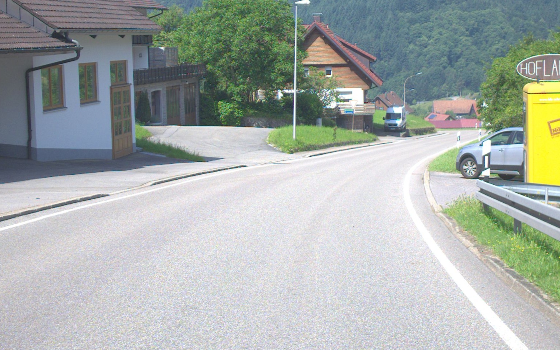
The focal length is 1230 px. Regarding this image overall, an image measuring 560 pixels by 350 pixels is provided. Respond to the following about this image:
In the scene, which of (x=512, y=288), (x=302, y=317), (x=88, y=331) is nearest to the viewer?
(x=88, y=331)

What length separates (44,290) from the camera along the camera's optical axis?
11.8 meters

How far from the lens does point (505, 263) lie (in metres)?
13.9

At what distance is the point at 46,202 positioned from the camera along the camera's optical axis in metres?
23.7

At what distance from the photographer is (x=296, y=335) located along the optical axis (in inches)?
369

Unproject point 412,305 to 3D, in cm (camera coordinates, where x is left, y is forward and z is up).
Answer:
(-118, 1105, -116)

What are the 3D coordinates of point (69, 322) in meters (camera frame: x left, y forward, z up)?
(1.70, 9.98, -1.18)

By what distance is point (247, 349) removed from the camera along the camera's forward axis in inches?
346

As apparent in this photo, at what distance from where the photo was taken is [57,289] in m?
11.9

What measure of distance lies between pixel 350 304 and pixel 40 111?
29968mm

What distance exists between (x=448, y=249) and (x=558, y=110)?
21.6ft

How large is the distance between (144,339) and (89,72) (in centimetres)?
3568

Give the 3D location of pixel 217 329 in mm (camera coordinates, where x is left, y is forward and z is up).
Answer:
(485, 9647, -1203)

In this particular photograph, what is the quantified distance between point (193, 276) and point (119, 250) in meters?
2.80

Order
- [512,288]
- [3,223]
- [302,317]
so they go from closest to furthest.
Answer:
[302,317], [512,288], [3,223]

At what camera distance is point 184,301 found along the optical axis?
1113cm

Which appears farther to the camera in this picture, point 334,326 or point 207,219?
point 207,219

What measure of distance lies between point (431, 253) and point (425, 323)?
5.66 metres

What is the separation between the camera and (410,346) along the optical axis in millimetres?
8928

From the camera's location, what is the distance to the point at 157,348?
883 cm

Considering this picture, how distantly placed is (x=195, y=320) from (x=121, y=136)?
38521mm

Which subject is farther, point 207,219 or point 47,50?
point 47,50

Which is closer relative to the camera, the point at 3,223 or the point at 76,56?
the point at 3,223
